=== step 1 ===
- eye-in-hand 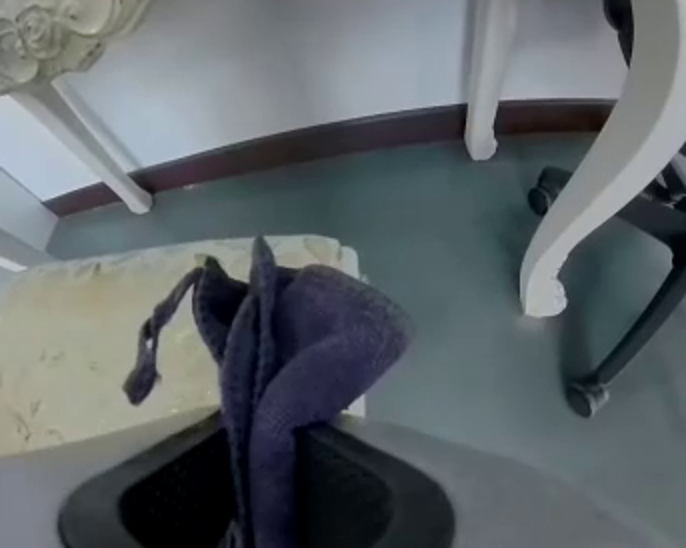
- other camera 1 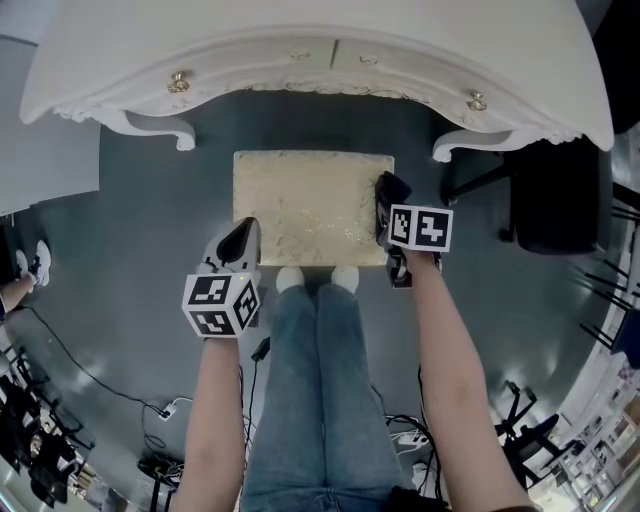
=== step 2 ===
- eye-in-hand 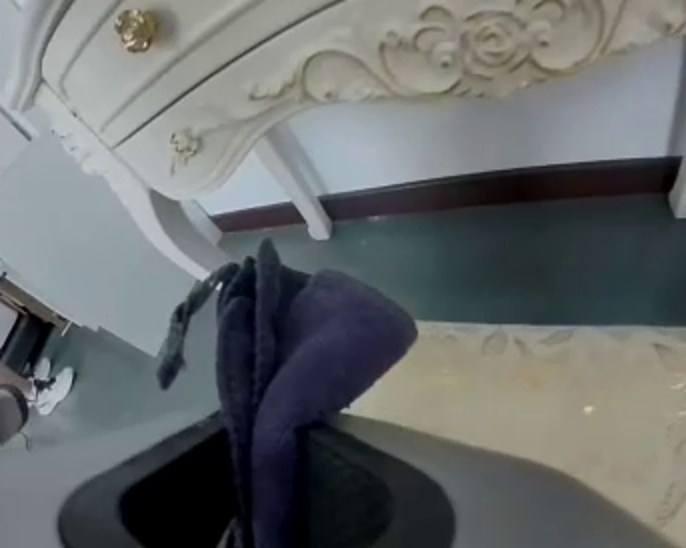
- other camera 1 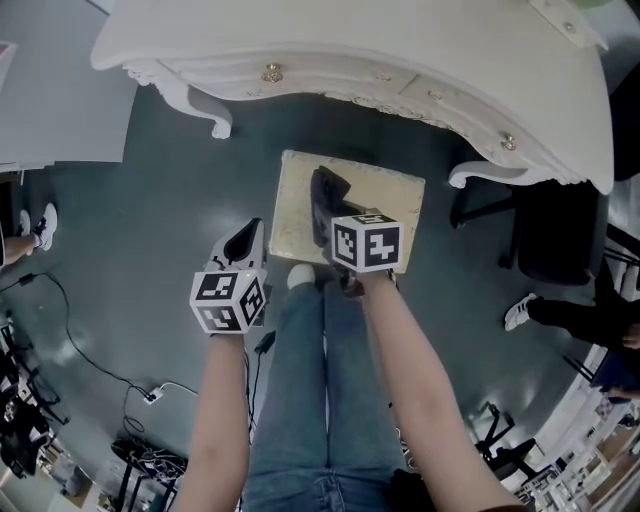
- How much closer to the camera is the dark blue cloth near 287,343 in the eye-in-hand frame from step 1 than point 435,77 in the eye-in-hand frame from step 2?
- 0.079 m.
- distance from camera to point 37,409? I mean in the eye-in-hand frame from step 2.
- Roughly 0.945 m.
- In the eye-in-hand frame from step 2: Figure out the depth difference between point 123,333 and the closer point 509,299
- Roughly 0.139 m.
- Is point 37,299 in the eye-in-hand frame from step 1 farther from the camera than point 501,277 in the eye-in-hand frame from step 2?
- No.
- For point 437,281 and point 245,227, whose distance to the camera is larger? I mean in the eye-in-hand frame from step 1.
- Point 245,227.
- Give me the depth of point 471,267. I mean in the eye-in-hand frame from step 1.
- Roughly 0.606 m.
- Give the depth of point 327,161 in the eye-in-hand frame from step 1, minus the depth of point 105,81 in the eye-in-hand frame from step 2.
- 0.576 m.
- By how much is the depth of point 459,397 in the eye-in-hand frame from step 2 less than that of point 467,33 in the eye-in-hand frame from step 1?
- 0.324 m.
